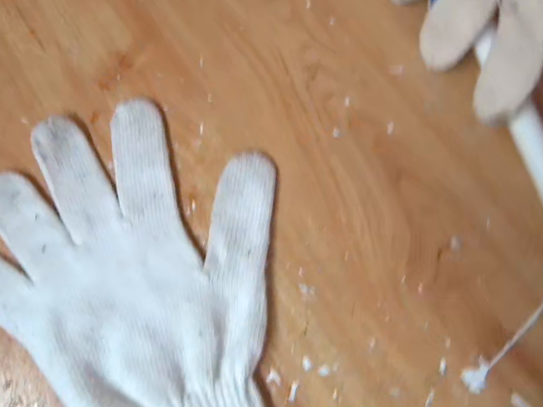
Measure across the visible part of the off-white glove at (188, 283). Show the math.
Actual size: about 13.1 cm
Edge pixels: (53, 386), (269, 223)
Size in pixels = sqrt((269 - 53)^2 + (386 - 223)^2) = 271 px
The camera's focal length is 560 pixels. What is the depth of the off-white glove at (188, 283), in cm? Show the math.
Distance from the camera = focal length * actual size / size in pixels = 560 * 13.1 / 271 = 27.1 cm
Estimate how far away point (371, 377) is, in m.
0.261
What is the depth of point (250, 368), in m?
0.265
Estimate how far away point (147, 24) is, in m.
0.344
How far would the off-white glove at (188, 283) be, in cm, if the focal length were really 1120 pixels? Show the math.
Distance from the camera = focal length * actual size / size in pixels = 1120 * 13.1 / 271 = 54.1 cm
